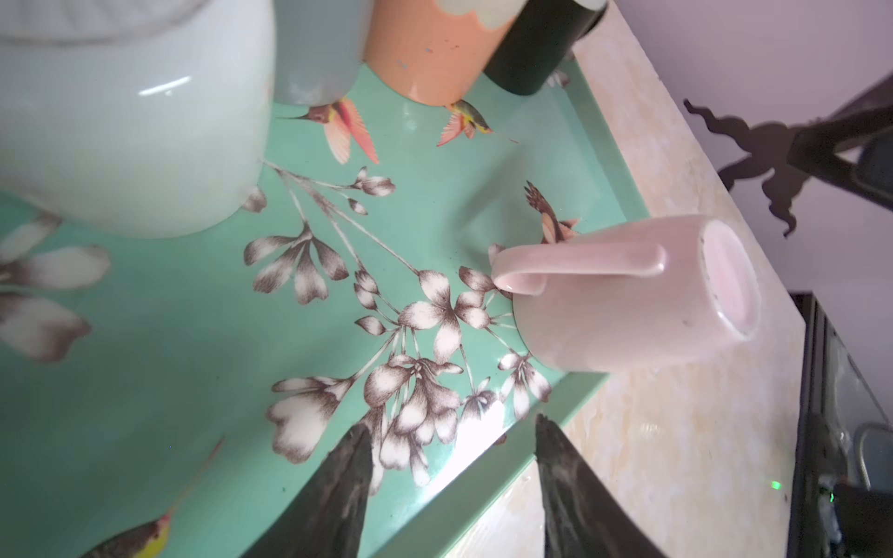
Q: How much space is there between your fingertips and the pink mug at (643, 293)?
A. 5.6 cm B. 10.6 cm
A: B.
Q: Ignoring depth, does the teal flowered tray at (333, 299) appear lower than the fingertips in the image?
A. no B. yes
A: A.
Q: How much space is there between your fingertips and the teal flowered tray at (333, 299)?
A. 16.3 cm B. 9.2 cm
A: B.
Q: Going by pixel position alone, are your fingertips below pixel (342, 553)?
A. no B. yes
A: A.
